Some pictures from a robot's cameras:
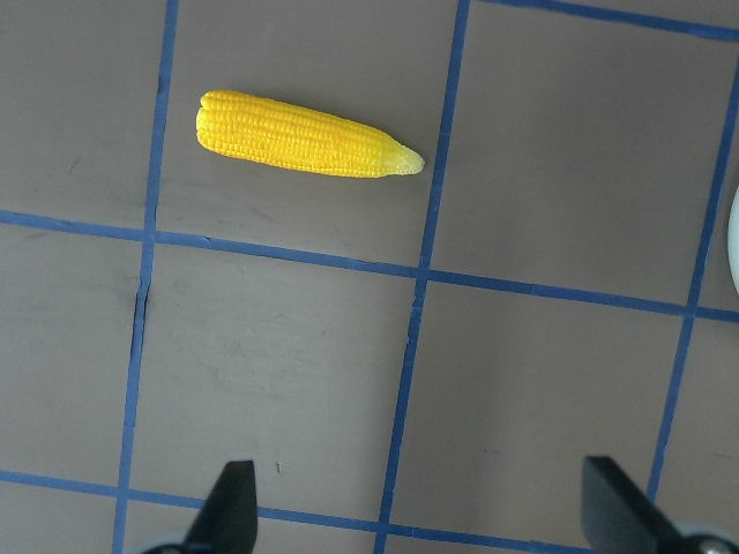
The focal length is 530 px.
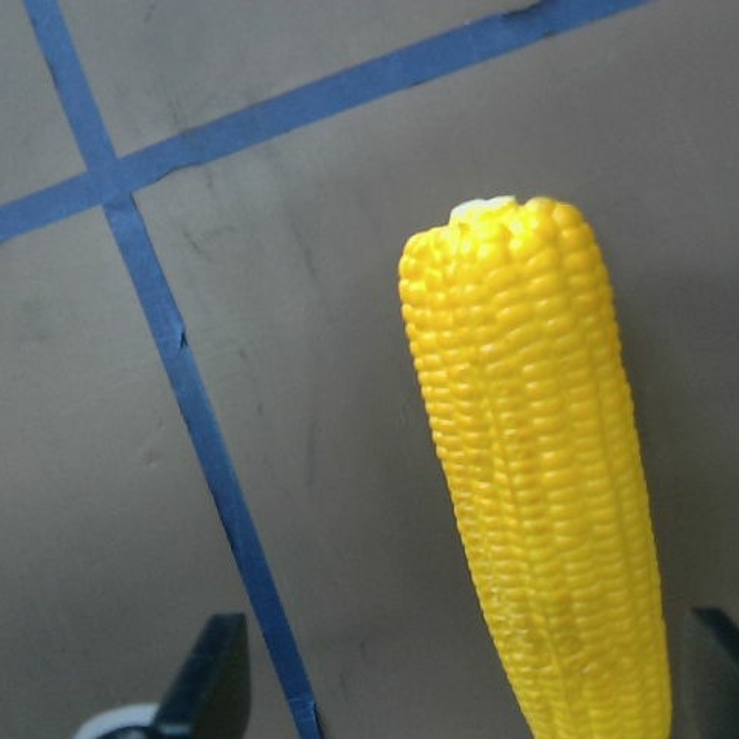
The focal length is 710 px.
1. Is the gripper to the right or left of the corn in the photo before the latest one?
Right
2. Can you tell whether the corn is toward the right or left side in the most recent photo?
Right
